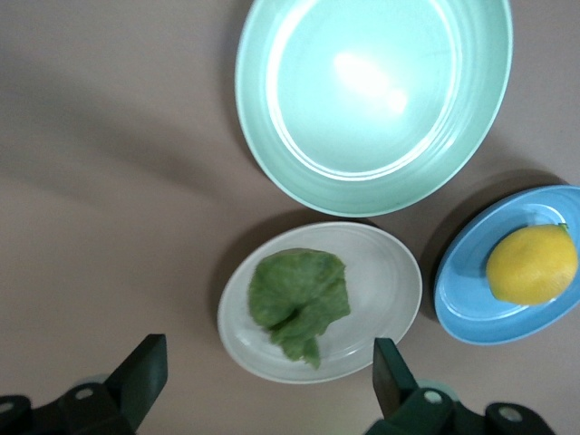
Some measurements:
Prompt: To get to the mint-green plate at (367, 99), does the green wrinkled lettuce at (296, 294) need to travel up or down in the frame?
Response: up

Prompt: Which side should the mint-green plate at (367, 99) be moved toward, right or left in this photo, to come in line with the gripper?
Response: left

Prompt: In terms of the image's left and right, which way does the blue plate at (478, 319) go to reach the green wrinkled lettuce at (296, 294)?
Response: left

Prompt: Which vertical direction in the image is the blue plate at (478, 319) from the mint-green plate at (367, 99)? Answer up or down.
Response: down

